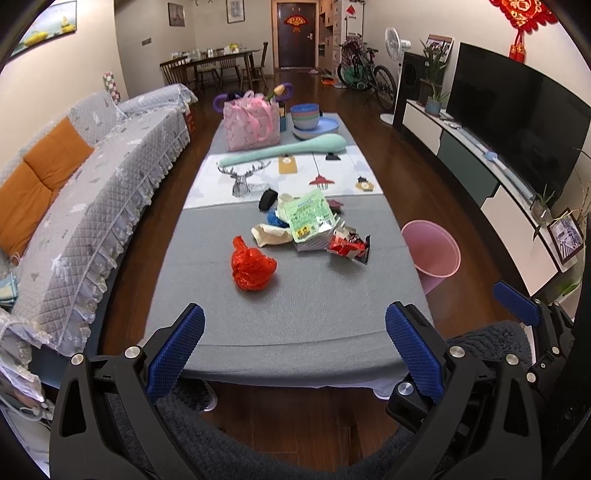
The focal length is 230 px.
(1) Tell which is farther away: pixel (386, 244) or pixel (417, 365).
Solution: pixel (386, 244)
(2) the depth at pixel (272, 106)?
Solution: 0.701 m
(3) How far away from the viewer does pixel (446, 318) sit?
Solution: 0.779 m
(4) Please determine whether pixel (168, 307) is closer to the camera than pixel (364, 211). Answer yes or no.
Solution: yes
(5) what is distance of pixel (153, 276) to the camera
Solution: 0.898 m
(6) How far is pixel (386, 244) to pixel (446, 318)?
Solution: 0.600 m
